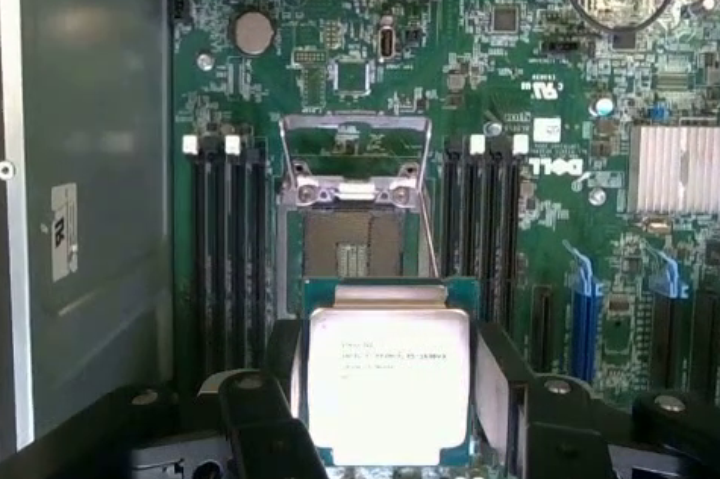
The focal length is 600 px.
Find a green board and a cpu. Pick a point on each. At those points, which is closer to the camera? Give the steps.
Green board: at (643, 41), depth ~ 28.6 cm
Cpu: at (385, 381), depth ~ 14.2 cm
Comparison: 14.2 < 28.6
Closer to the camera: cpu
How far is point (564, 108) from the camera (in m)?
0.29
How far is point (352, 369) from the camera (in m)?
0.14
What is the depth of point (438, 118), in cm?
29.2
